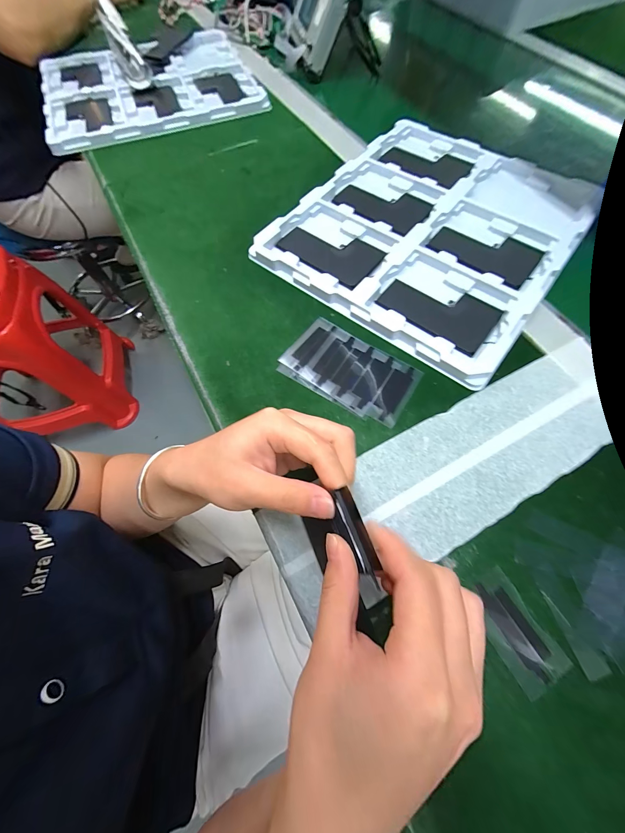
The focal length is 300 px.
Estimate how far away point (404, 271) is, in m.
0.33
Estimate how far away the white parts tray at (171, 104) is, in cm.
49.3
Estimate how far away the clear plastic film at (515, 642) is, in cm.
19.5
